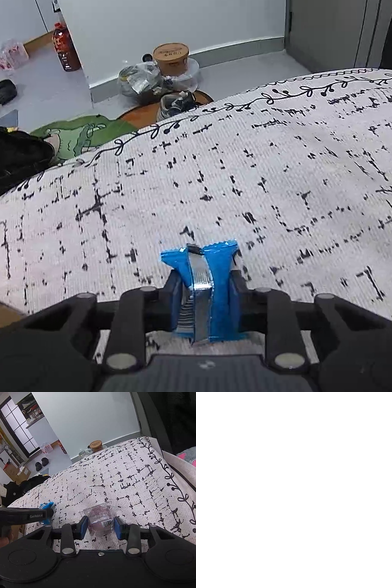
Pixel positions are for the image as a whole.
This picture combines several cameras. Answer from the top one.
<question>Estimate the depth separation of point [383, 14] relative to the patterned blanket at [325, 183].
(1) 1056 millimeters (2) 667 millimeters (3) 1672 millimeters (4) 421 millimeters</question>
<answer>(4)</answer>
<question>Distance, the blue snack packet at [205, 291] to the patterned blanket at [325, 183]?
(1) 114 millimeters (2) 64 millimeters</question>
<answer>(1)</answer>
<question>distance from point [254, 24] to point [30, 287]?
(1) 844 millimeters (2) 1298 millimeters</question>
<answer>(2)</answer>
